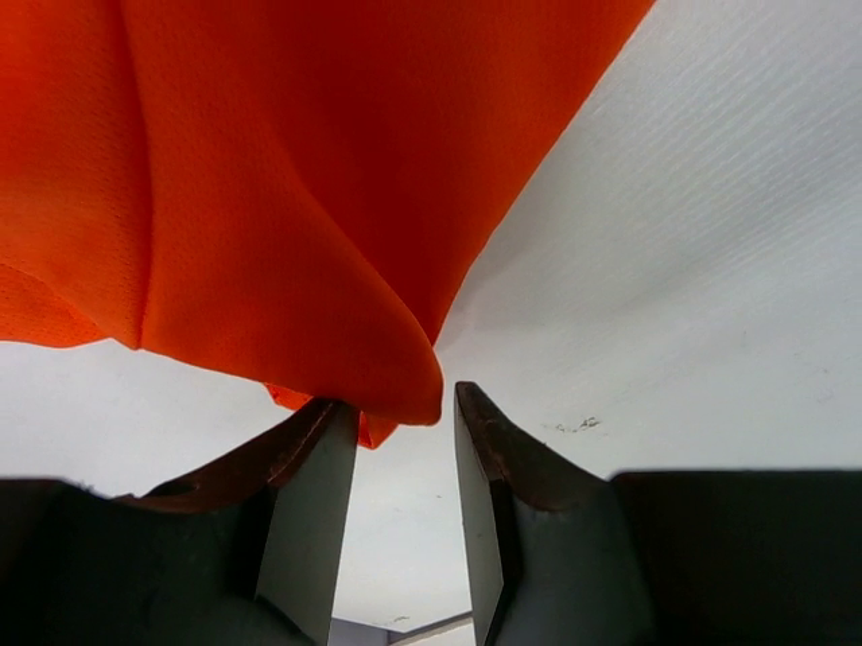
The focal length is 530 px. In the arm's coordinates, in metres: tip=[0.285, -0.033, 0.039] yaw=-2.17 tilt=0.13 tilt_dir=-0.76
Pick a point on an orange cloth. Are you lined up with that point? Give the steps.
Orange cloth: pixel (256, 189)
Where the gripper would land: (406, 391)
Error right in the picture: about -0.030 m
Error up in the picture: about 0.062 m
Picture right, in the arm's axes = (cos(yaw), sin(yaw)) = (cos(-2.17), sin(-2.17)) = (-0.564, -0.826)
Picture up, in the arm's axes = (-sin(yaw), cos(yaw)) = (0.826, -0.564)
Move = error right * picture right + error up * picture up = -0.030 * (-0.564, -0.826) + 0.062 * (0.826, -0.564) = (0.068, -0.010) m
New position = tip + move = (0.285, -0.033) + (0.068, -0.010) = (0.353, -0.043) m
Distance to move = sqrt(0.068^2 + (-0.010)^2) = 0.069 m
Lined up (within 0.02 m)? 0.069 >= 0.02, so no
